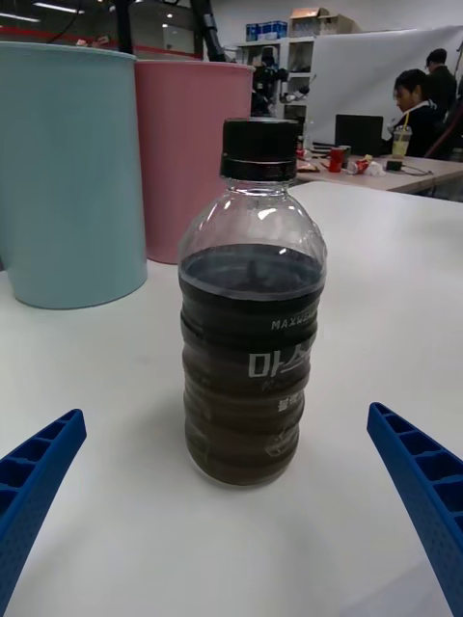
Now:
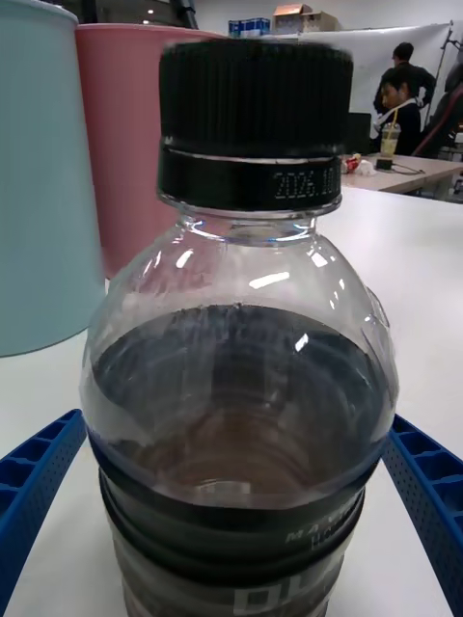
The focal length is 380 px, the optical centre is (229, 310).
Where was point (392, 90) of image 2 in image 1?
[405, 92]
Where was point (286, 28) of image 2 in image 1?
[303, 31]
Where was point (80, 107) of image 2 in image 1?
[139, 122]
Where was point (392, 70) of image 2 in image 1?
[406, 73]
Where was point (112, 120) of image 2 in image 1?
[159, 131]
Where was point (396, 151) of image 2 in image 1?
[408, 153]
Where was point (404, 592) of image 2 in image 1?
[358, 435]
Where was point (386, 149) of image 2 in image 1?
[397, 151]
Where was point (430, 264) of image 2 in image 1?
[417, 250]
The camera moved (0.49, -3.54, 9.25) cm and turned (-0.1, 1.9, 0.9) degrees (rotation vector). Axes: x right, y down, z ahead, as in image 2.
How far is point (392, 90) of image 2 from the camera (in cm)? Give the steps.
Same point in image 1: (405, 92)
Lens distortion: small
Without the rotation = (405, 92) rotated by (0.1, -1.9, -0.9) degrees = (387, 92)
Parallax in x = 387 - 392 = -5 px, too small to triangulate
Estimated depth: about 259.9 cm
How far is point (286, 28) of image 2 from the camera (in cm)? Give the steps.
Same point in image 1: (303, 31)
Lens distortion: small
Without the rotation = (303, 31) rotated by (0.1, -1.9, -0.9) degrees = (286, 31)
Parallax in y = 31 - 28 = 3 px, too small to triangulate
Estimated depth: about 611.9 cm
